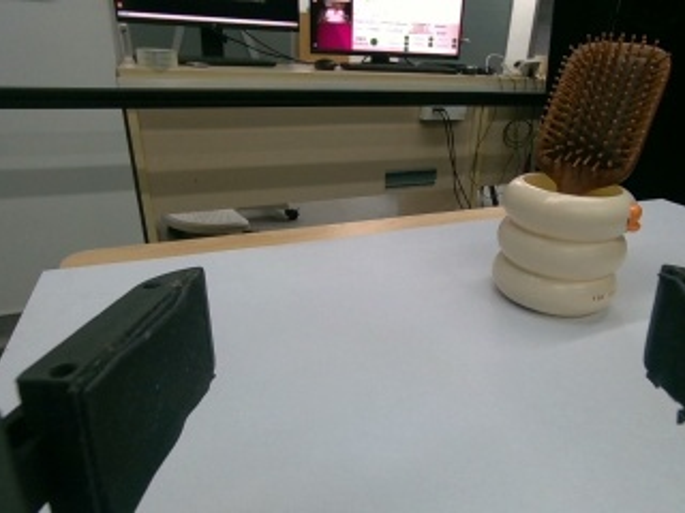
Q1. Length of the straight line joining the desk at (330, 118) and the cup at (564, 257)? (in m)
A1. 1.29 metres.

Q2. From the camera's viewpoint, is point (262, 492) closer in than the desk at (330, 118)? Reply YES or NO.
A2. YES.

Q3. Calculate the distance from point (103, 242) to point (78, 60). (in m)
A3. 0.49 metres.

